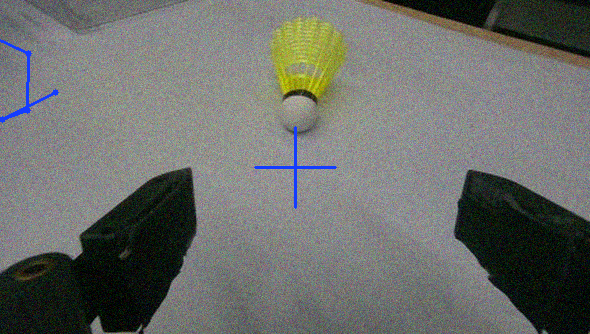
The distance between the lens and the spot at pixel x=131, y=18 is 14.1 in.
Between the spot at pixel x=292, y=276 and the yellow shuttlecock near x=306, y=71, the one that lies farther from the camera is the yellow shuttlecock near x=306, y=71.
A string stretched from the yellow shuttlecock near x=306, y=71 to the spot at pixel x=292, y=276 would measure 5.6 in.
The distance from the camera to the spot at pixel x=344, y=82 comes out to 11.0 in.
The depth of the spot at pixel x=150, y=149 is 8.2 in.
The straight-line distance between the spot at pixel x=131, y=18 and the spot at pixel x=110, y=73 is 5.0 in.
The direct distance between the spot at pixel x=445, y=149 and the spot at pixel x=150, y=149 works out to 8.2 in.
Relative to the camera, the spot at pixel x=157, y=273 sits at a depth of 2.8 in.
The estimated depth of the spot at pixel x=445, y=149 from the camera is 8.6 in.
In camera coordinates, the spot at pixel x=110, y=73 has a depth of 10.8 in.
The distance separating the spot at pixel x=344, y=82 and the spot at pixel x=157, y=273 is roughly 9.6 in.
